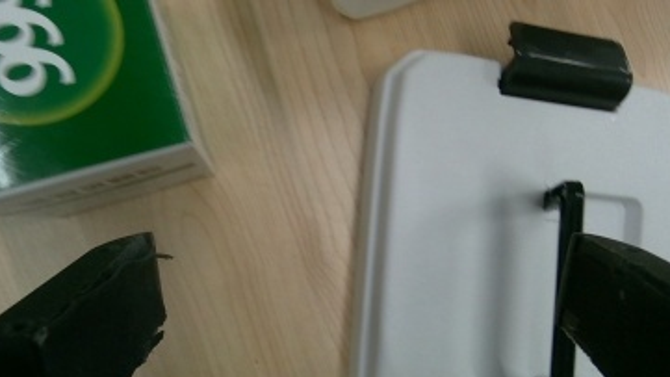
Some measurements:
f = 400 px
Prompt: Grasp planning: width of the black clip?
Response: Looks like 3.4 cm.

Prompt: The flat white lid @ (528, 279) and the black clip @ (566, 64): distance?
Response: The distance is about 10.6 cm.

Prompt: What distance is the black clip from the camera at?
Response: 19.1 cm from the camera.

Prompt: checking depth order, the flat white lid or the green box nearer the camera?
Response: The green box, it seems.

